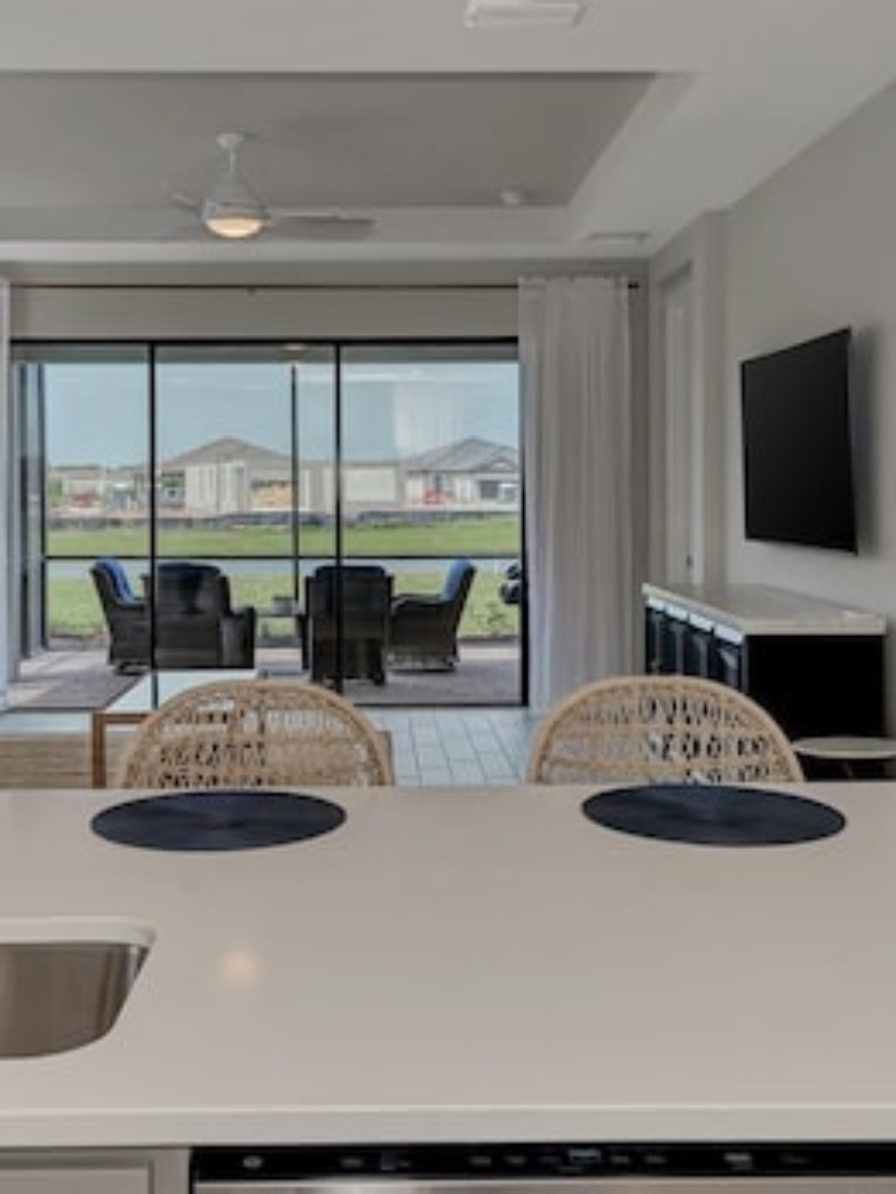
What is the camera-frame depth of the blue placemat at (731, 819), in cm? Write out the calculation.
Edges: (581, 809), (845, 821)
Actual size parallel to the image plane ≈ 36.8 cm
Size in the image = √((845 − 581)² + (821 − 809)²) = 264 px
Focal length ≈ 1210 px
Depth = focal length × actual size ÷ size in the image = 1210 × 36.8 ÷ 264 = 168.7 cm
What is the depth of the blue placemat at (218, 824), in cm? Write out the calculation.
Edges: (90, 827), (346, 816)
Actual size parallel to the image plane ≈ 35.2 cm
Size in the image = √((346 − 90)² + (827 − 816)²) = 256 px
Depth = focal length × actual size ÷ size in the image = 1210 × 35.2 ÷ 256 = 166.4 cm
